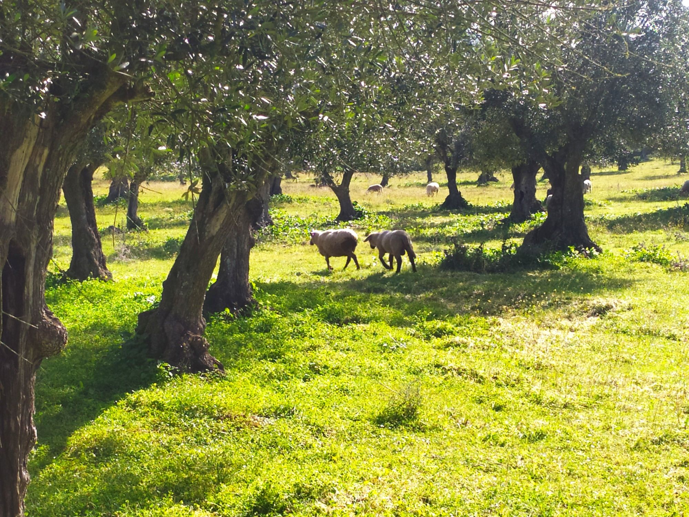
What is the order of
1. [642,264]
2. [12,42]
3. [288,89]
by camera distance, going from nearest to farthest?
1. [12,42]
2. [288,89]
3. [642,264]

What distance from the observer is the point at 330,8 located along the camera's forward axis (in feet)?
19.0

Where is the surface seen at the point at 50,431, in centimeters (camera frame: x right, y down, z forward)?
(-352, 207, 791)

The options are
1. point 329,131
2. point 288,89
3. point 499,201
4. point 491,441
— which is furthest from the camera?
point 499,201

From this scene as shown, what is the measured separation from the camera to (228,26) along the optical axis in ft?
17.2

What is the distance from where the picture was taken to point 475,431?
25.9 ft

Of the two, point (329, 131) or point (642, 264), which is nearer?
point (329, 131)

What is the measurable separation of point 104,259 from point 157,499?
41.9 feet

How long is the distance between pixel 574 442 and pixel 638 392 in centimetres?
208

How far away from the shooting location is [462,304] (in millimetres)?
14719

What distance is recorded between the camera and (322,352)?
11.0 metres

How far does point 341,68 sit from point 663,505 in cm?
514

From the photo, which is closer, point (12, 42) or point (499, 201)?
point (12, 42)

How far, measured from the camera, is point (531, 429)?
786 centimetres

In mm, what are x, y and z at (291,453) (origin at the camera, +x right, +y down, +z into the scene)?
(-581, 2143, 7258)

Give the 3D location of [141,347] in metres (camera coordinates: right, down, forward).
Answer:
(-3.11, 1.37, 10.13)

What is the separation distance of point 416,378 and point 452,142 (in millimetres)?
27656

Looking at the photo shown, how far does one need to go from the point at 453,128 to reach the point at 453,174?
17145 mm

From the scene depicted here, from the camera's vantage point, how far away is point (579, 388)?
9289 mm

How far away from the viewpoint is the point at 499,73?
6488mm

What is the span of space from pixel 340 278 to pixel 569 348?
8.50m

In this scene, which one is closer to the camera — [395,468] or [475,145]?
[395,468]

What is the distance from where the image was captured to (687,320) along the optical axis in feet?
40.7
